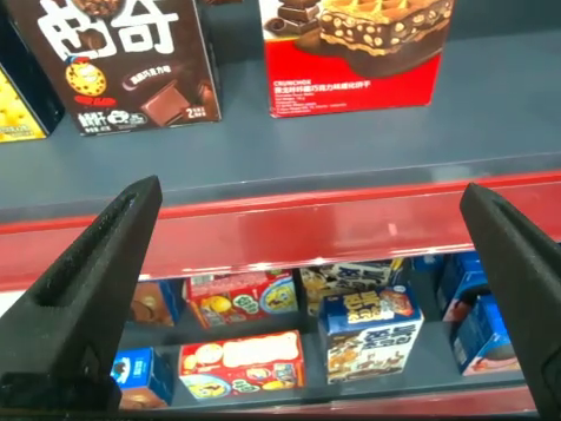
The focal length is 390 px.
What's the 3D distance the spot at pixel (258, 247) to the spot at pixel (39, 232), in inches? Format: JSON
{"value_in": 5.0}

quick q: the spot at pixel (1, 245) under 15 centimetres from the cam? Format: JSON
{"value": false}

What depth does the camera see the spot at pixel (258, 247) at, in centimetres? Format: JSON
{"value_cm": 22.5}

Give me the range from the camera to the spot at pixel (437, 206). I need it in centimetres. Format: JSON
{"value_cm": 22.1}

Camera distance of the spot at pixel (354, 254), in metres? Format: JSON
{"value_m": 0.229}

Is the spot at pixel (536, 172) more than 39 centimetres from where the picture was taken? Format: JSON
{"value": false}

